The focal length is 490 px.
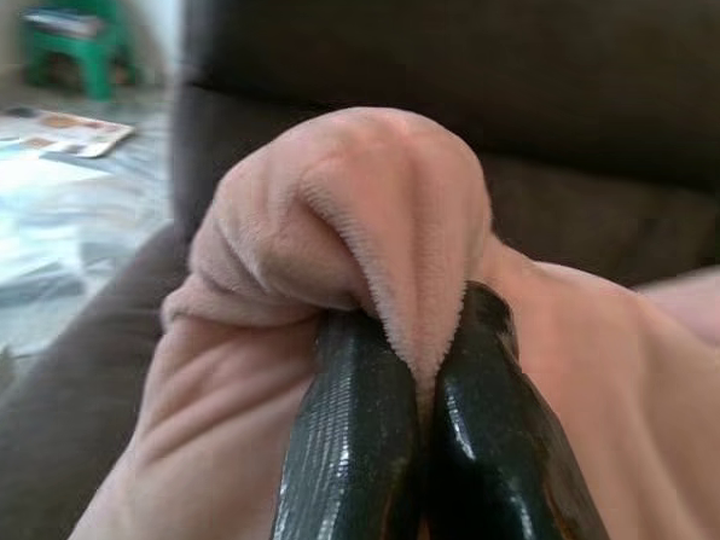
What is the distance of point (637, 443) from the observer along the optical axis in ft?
0.31

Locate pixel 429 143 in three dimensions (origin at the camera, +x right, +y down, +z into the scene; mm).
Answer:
(12, -22, 84)

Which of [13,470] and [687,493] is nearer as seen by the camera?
[687,493]

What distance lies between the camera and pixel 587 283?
5.01 inches

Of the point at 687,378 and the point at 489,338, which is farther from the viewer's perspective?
the point at 687,378

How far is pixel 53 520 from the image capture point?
0.983 ft

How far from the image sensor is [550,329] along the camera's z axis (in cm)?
11.1

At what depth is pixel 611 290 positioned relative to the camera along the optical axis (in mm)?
127

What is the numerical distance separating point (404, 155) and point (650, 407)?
77 millimetres

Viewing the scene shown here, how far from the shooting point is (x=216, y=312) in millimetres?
114

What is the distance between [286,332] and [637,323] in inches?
3.36

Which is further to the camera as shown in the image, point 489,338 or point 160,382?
point 160,382

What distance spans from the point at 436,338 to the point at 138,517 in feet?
0.24

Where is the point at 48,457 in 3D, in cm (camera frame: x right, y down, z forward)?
(-21.3, 12.8, 33.5)

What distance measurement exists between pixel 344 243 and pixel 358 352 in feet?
0.06

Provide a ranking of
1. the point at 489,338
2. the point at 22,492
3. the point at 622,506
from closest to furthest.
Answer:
the point at 489,338 < the point at 622,506 < the point at 22,492

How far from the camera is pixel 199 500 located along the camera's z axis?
0.10 meters

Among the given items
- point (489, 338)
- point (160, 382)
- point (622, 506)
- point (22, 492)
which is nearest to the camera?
point (489, 338)

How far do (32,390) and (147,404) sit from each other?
347 mm

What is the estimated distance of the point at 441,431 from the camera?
0.06 meters

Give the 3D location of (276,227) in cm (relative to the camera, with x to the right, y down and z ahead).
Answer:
(-1.3, -0.7, 7.6)

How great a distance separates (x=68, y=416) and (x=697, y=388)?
399 mm

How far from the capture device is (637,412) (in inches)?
3.95
